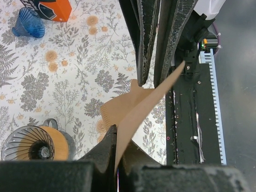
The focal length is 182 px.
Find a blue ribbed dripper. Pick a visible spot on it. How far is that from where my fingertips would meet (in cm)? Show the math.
Where the fingertips would meet: pixel (117, 129), depth ≈ 14.9 cm
Blue ribbed dripper: pixel (28, 24), depth ≈ 58.4 cm
Forward = object depth - fingertip depth = 58.4 - 14.9 = 43.5 cm
Right of the fingertips ≈ -29.6 cm
Down from the fingertips ≈ -28.4 cm
Straight-line distance = √(forward² + right² + down²) = √(43.5² + (-29.6)² + (-28.4)²) = 59.8 cm
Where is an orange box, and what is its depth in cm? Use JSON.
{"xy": [47, 5], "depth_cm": 54.4}
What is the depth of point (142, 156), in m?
0.085
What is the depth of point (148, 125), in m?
0.516
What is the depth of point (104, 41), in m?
0.588
